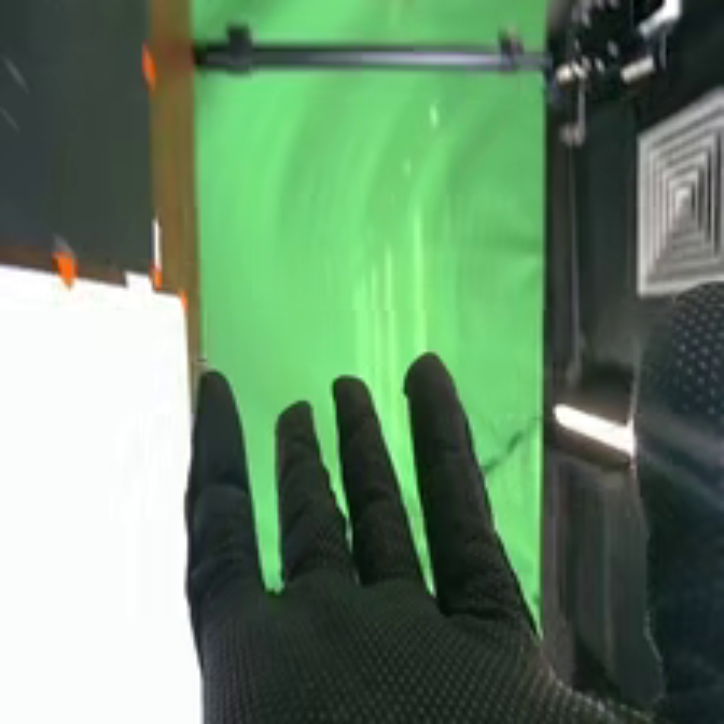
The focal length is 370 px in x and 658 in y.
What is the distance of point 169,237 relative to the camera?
0.366m

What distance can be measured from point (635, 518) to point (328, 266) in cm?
181.0

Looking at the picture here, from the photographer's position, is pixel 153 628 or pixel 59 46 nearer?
pixel 59 46

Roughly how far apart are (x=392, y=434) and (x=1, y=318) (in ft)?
4.006

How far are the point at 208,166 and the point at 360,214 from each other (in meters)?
0.510

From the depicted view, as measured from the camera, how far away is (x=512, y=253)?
1359 millimetres

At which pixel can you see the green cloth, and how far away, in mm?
[373,244], 1278 mm

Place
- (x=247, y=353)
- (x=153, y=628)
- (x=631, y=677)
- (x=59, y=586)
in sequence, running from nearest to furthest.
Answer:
1. (x=59, y=586)
2. (x=153, y=628)
3. (x=247, y=353)
4. (x=631, y=677)

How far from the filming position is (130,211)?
0.297m

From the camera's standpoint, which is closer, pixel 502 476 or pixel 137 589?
pixel 137 589

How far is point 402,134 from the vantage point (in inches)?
49.54

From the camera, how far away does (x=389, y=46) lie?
511mm

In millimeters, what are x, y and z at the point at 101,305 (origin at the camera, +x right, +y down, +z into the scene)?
(-189, -22, 259)

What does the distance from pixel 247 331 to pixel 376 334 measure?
45.3 cm

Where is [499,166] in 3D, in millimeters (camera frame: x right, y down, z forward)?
(487, -395, 1324)

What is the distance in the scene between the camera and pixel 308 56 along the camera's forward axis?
50.5 cm

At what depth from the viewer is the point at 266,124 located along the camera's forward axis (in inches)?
47.87

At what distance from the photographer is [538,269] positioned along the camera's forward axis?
4.557 feet
